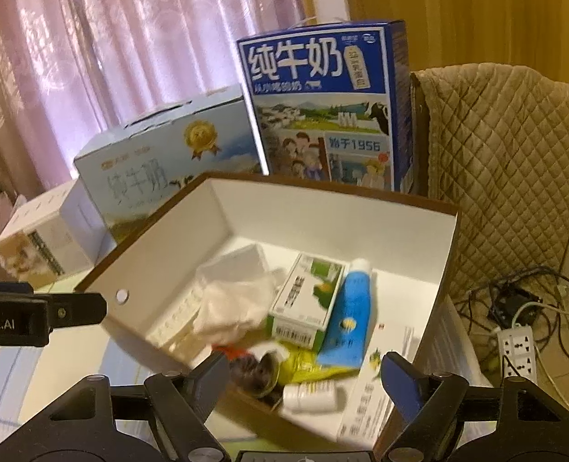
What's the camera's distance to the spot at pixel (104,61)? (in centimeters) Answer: approximately 116.0 centimeters
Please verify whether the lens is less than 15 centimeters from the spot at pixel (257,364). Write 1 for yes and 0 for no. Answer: 0
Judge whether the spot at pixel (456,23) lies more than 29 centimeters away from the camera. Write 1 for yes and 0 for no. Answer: 1
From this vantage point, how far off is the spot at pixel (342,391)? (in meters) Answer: approximately 0.291 meters
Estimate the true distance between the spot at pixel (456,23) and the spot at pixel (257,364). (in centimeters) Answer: approximately 59.8 centimeters
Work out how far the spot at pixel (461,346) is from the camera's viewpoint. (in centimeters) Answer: approximately 30.5 centimeters
